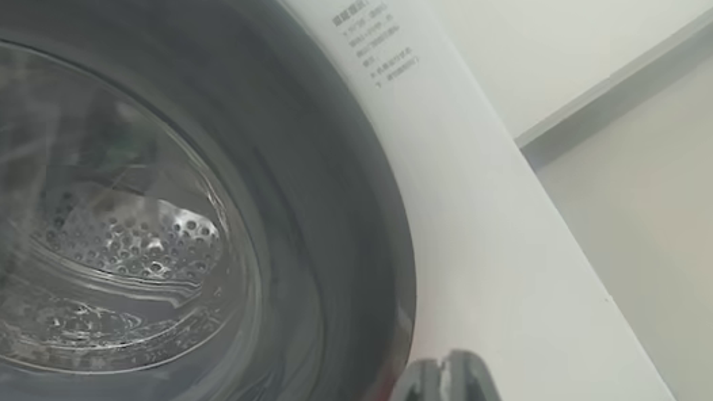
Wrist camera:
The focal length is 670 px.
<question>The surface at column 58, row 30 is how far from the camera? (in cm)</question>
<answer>It's about 34.4 centimetres away.</answer>
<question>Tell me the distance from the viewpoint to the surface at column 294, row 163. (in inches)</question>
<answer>14.3 inches or so.</answer>
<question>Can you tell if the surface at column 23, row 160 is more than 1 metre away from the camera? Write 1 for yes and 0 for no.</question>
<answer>0</answer>
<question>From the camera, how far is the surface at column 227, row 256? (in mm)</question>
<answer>That's 464 millimetres.</answer>
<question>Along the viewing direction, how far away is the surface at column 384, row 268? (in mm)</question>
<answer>388 millimetres.</answer>
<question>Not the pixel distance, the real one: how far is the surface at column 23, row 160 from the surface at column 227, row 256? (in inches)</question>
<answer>About 5.2 inches.</answer>
